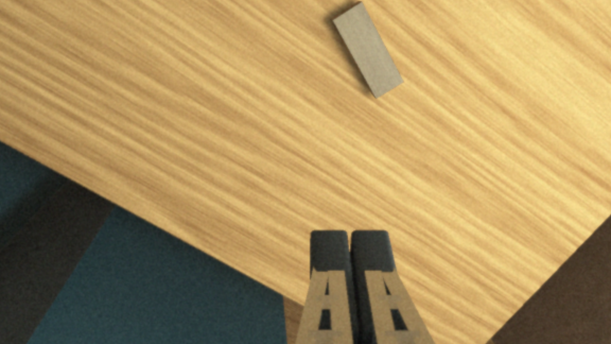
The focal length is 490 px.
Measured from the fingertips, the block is 297 millimeters away.
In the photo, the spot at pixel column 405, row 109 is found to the right of the gripper.
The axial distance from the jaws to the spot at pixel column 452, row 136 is 294 millimeters.
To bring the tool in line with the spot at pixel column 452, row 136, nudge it right.
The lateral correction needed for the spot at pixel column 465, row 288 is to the right.
